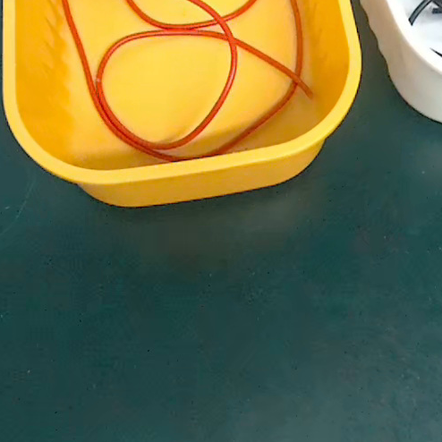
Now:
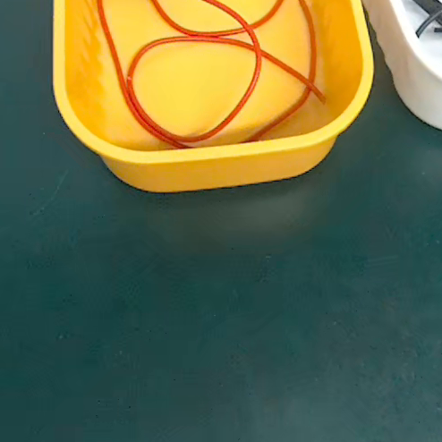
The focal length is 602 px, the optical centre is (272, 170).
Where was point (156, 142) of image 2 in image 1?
[126, 153]
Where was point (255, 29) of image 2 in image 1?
[231, 21]
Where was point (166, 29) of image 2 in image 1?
[138, 23]
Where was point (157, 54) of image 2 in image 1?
[127, 51]
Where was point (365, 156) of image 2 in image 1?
[358, 154]
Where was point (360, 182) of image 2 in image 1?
[353, 185]
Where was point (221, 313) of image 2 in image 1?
[202, 338]
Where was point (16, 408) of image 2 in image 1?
out of view
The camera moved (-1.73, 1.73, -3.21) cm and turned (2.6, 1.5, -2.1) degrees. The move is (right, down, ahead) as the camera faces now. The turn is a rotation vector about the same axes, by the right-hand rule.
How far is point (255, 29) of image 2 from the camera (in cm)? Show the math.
Same point in image 1: (231, 21)
Lens distortion: small, but non-square pixels can throw off triangulation
Estimated depth ≈ 39.6 cm
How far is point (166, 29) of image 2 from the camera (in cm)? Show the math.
Same point in image 1: (138, 23)
Lens distortion: small, but non-square pixels can throw off triangulation
Estimated depth ≈ 39.3 cm
